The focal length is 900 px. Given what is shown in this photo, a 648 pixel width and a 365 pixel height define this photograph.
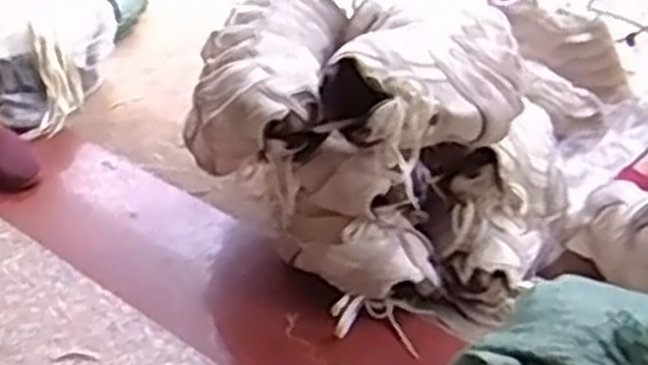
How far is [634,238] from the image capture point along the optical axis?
122.0 centimetres

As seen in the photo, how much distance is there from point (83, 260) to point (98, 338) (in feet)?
0.619

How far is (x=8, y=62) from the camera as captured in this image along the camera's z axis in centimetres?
142.8

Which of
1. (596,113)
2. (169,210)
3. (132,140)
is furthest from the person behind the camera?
(596,113)

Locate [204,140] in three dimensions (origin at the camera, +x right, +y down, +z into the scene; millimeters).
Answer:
(-154, -54, 1152)

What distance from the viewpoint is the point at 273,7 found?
1205 millimetres

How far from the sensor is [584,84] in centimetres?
179.0

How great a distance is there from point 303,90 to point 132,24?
0.865 m

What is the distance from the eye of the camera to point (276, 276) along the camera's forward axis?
1225 mm

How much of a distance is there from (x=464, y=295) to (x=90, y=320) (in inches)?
19.04

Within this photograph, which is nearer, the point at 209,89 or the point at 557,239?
the point at 209,89

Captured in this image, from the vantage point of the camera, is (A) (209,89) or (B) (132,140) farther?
(B) (132,140)

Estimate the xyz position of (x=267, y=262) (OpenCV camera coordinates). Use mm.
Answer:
(-79, 107, 1238)

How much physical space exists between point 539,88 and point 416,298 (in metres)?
0.578

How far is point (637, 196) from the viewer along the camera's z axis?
123.4 centimetres

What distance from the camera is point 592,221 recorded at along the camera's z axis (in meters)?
1.288

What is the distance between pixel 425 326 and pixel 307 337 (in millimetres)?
153

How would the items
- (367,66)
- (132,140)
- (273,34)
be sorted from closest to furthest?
(367,66) < (273,34) < (132,140)

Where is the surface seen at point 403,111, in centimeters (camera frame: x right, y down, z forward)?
(8.6, -8.0, 102.6)

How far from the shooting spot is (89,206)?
52.36 inches

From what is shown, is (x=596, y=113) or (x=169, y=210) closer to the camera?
(x=169, y=210)

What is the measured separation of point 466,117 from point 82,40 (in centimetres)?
78.4

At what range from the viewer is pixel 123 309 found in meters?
1.171
